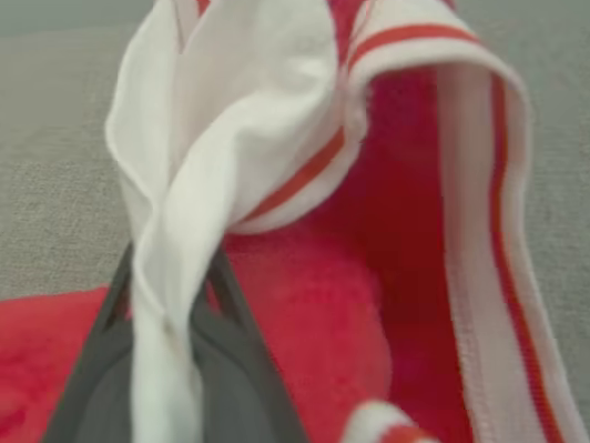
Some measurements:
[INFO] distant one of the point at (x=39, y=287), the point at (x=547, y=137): The point at (x=547, y=137).
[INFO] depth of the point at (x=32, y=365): 15.9 centimetres.
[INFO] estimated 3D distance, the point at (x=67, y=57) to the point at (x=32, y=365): 24.9 centimetres.
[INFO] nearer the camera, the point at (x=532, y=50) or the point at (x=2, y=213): The point at (x=2, y=213).
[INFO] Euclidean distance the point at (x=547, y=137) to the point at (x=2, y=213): 22.9 centimetres.
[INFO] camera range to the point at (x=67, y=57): 34.1 centimetres.
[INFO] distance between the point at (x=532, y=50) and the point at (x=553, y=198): 11.2 centimetres.
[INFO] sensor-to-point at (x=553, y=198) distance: 22.0 centimetres.
